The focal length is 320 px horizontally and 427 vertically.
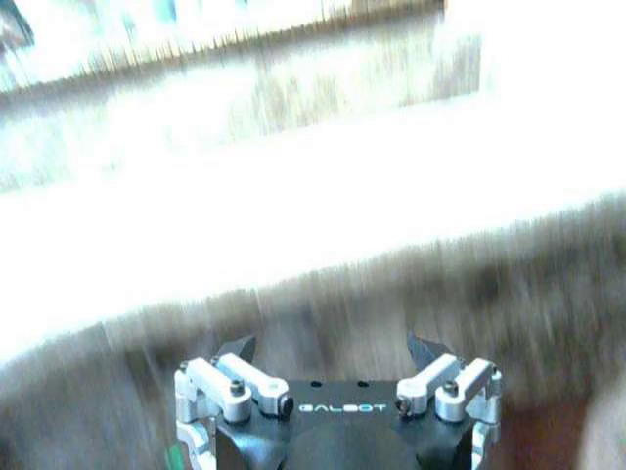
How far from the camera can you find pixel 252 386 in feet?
0.432

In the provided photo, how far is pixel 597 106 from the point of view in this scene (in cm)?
46.0
